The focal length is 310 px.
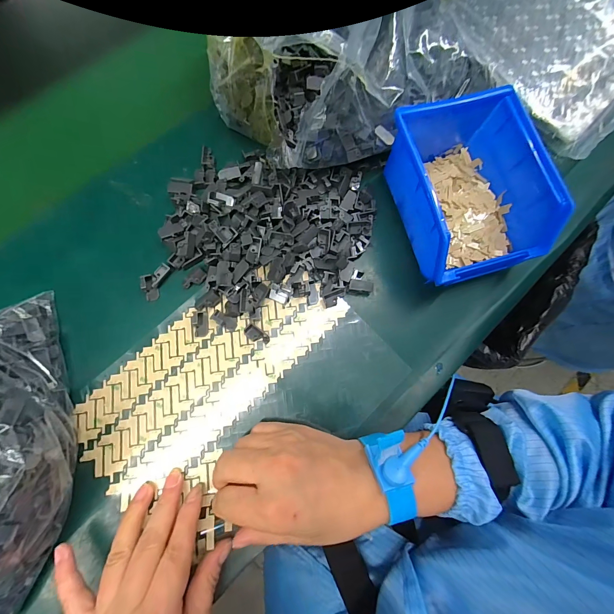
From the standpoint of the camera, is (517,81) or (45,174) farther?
(517,81)

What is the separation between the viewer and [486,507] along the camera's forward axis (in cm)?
19.9

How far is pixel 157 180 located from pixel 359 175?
19.6cm

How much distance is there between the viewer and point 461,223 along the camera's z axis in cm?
28.7

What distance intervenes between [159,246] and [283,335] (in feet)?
0.464

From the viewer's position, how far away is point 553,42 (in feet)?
1.101

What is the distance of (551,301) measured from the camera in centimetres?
45.0

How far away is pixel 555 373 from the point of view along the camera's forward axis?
41.49 inches

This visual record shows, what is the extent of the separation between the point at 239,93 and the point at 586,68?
0.369 metres

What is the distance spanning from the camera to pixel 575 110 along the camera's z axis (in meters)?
0.323

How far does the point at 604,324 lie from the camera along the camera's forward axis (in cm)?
57.4

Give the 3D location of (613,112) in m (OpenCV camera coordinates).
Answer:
(0.332, -0.211, 0.331)

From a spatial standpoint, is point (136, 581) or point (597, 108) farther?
point (597, 108)

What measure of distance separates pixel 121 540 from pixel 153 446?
60 millimetres

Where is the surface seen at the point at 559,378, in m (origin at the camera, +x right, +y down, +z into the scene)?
(0.873, 0.248, 1.056)

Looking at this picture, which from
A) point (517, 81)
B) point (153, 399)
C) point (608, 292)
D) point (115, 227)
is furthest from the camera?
point (608, 292)

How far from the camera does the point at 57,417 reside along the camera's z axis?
0.222m

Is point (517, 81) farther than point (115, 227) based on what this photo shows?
Yes

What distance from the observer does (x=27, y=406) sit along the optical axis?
20.7cm

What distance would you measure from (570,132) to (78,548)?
0.580m

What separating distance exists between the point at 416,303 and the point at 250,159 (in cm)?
21.1

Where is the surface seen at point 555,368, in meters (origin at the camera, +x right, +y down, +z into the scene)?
(0.847, 0.209, 1.040)

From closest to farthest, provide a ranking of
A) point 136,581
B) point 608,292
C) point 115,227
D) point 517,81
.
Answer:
point 136,581 → point 115,227 → point 517,81 → point 608,292
